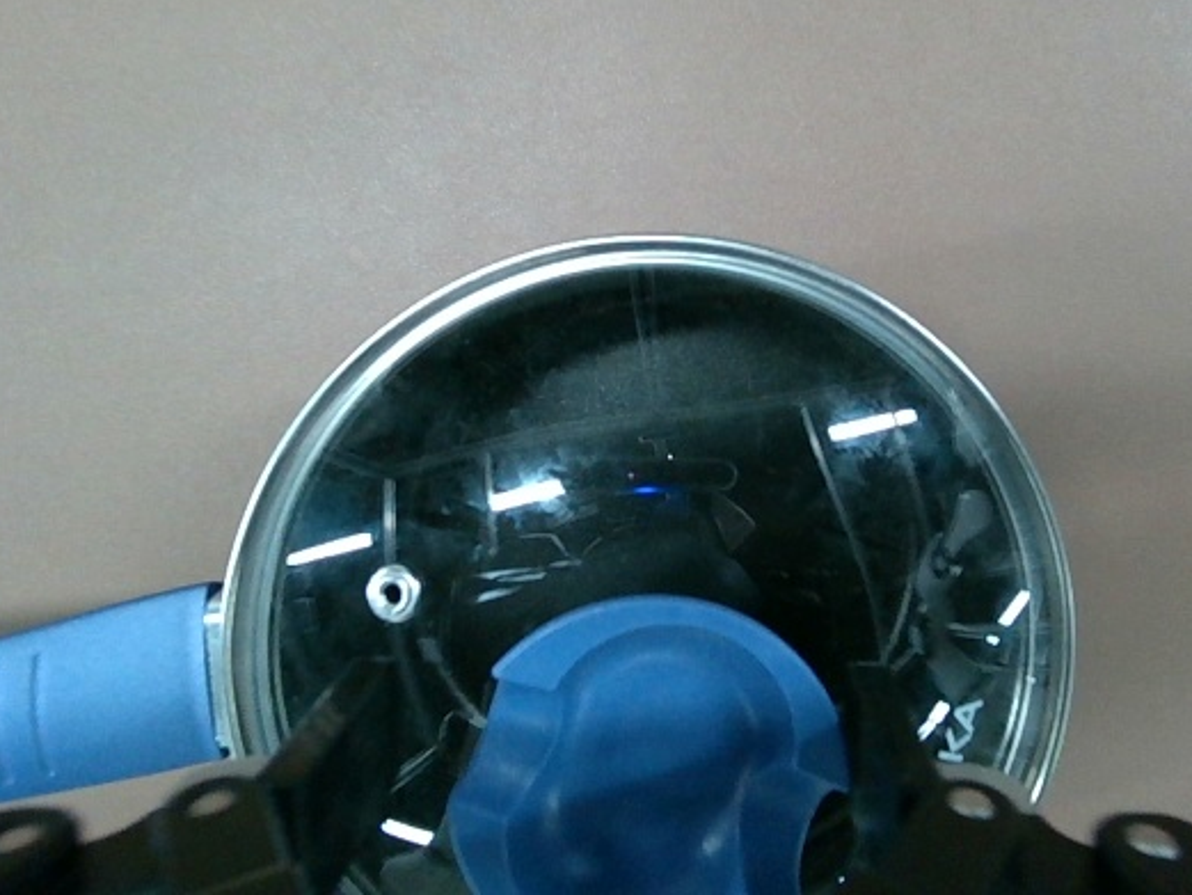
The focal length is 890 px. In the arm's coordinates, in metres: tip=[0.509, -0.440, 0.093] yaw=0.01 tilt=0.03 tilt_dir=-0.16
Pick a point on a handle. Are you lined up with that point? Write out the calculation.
Handle: pixel (92, 699)
Where the gripper would land: (621, 691)
Error right in the image ≈ -0.109 m
Error up in the image ≈ -0.007 m
Image right, in the arm's axes = (cos(yaw), sin(yaw)) = (cos(0.01), sin(0.01)) = (1.000, 0.010)
Image up, in the arm's axes = (-sin(yaw), cos(yaw)) = (-0.010, 1.000)
Move = error right * image right + error up * image up = -0.109 * (1.000, 0.010) + (-0.007) * (-0.010, 1.000) = (-0.109, -0.008) m
New position = tip + move = (0.509, -0.440) + (-0.109, -0.008) = (0.400, -0.448) m
Length of the move = sqrt((-0.109)^2 + (-0.008)^2) = 0.109 m
Lined up (within 0.02 m)? 0.109 >= 0.02, so no
